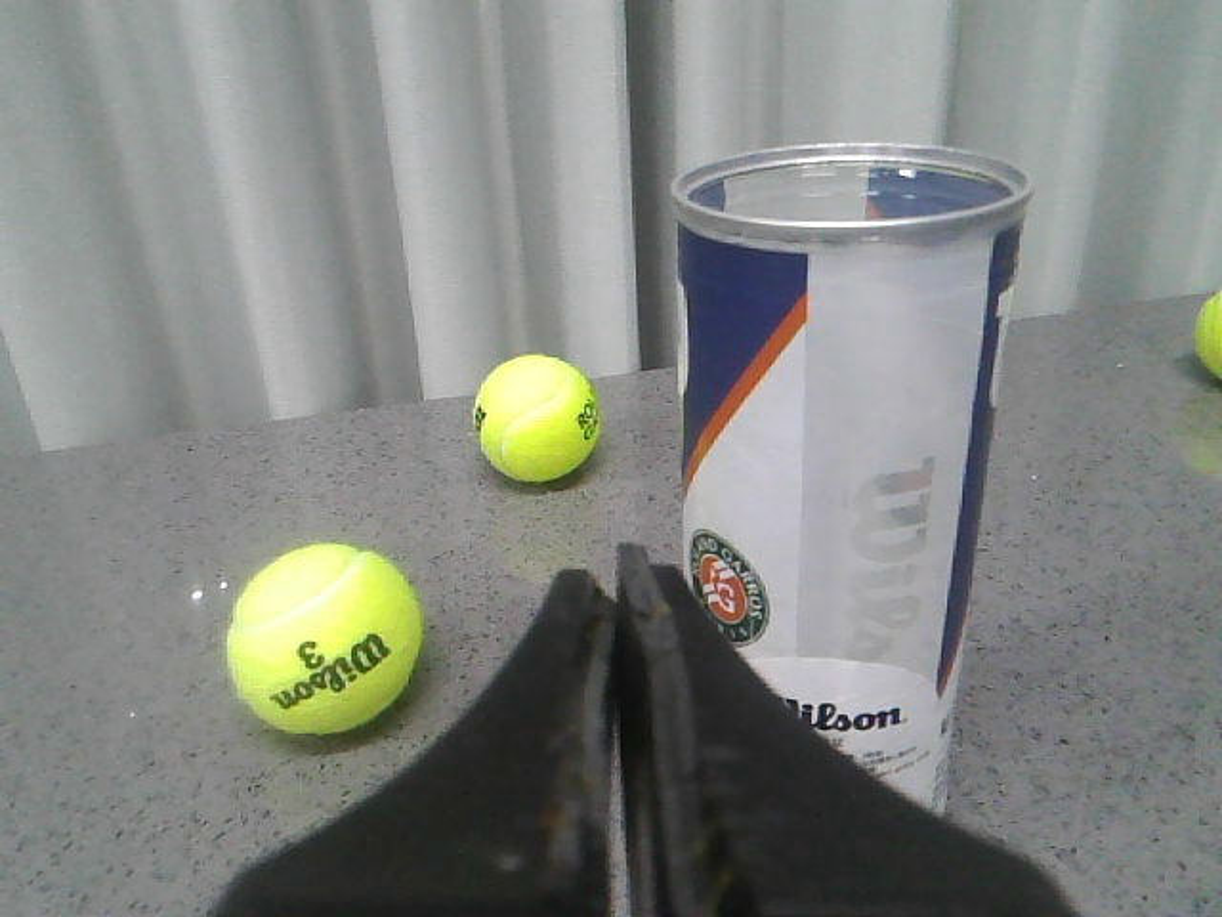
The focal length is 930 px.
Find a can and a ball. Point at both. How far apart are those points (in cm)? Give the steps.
Can: at (846, 268), depth ≈ 17.8 cm
Ball: at (329, 621), depth ≈ 31.9 cm
Gap across the image ≈ 17.1 cm
Depth gap = 31.9 − 17.8 = 14.1 cm
Straight-line distance = √(gap across the image² + depth gap²) = √(17.1² + 14.1²) = 22.2 cm
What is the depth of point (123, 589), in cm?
43.8
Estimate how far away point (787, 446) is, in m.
0.20
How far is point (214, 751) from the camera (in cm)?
34.3
